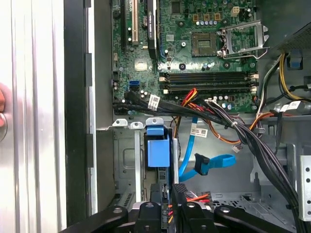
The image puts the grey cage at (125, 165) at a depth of 0.343m.
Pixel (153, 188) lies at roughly 0.150m from the camera.
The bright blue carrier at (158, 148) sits 0.188m from the camera.
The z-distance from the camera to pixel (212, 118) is 0.268m.
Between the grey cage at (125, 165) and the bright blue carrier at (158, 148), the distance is 0.174m.
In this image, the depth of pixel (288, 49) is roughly 0.291m.
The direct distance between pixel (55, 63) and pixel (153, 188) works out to 0.319m.
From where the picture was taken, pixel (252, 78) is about 0.309m away.
